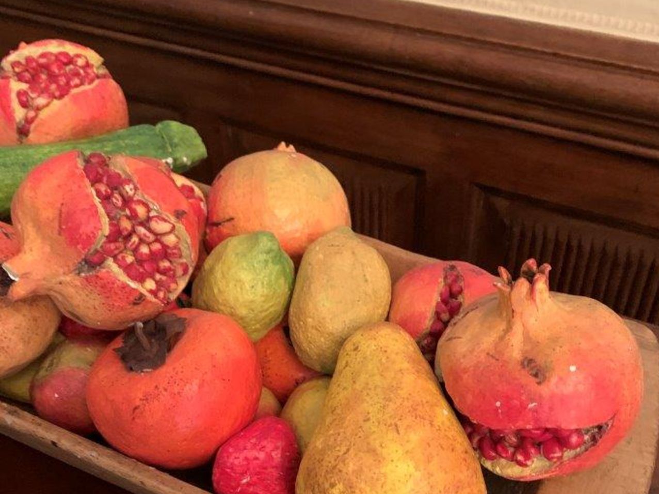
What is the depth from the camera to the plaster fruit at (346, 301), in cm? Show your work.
Edge pixels: (332, 230), (332, 372)
Real span parallel to the image plane ≈ 9.3 cm
Span in the image = 372 − 230 = 142 px
Focal length ≈ 730 px
Depth = focal length × real span / span in the image = 730 × 9.3 / 142 = 47.8 cm
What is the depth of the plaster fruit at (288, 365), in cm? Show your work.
Edge pixels: (260, 339), (295, 389)
Real span parallel to the image plane ≈ 4.3 cm
Span in the image = √((295 − 260)² + (389 − 339)²) = 61 px
Depth = focal length × real span / span in the image = 730 × 4.3 / 61 = 51.5 cm
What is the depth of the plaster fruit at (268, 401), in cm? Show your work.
Edge pixels: (265, 387), (265, 417)
Real span parallel to the image plane ≈ 2.0 cm
Span in the image = 417 − 387 = 30 px
Depth = focal length × real span / span in the image = 730 × 2.0 / 30 = 48.7 cm
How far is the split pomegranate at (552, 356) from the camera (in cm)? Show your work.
Edge pixels: (460, 312), (612, 451)
Real span parallel to the image plane ≈ 11.1 cm
Span in the image = √((612 − 460)² + (451 − 312)²) = 206 px
Depth = focal length × real span / span in the image = 730 × 11.1 / 206 = 39.3 cm
